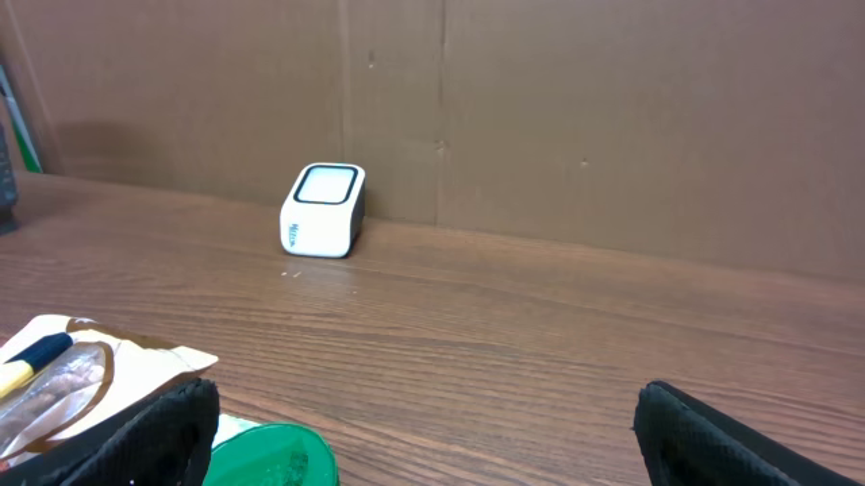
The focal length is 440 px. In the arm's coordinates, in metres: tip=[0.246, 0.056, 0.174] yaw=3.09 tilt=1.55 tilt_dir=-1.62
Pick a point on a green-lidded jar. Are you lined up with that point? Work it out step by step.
Green-lidded jar: pixel (275, 454)
Where the gripper would land if lowered vertically: below the image
Error right in the image ≈ -0.068 m
Error up in the image ≈ 0.067 m
Image right, in the arm's axes = (cos(yaw), sin(yaw)) = (cos(3.09), sin(3.09)) = (-0.999, 0.052)
Image up, in the arm's axes = (-sin(yaw), cos(yaw)) = (-0.052, -0.999)
Move = error right * image right + error up * image up = -0.068 * (-0.999, 0.052) + 0.067 * (-0.052, -0.999) = (0.064, -0.070) m
New position = tip + move = (0.246, 0.056) + (0.064, -0.070) = (0.310, -0.014) m
Length of the move = sqrt(0.064^2 + (-0.070)^2) = 0.095 m
Lined up (within 0.02 m)? 0.095 >= 0.02, so no
